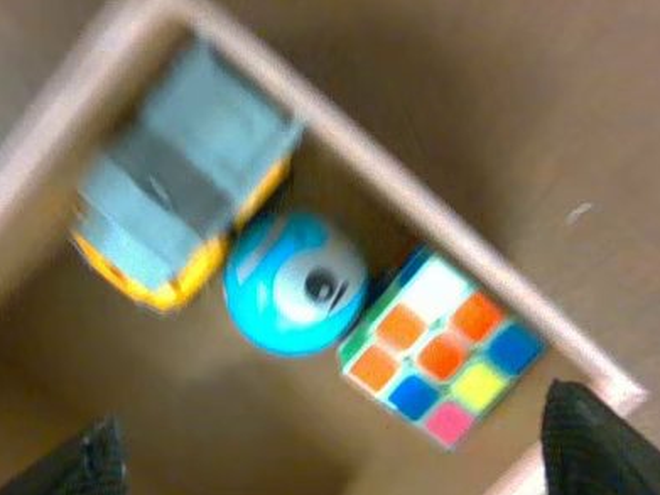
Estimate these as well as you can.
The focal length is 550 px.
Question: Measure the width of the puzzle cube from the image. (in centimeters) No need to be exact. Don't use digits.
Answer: Six centimetres.

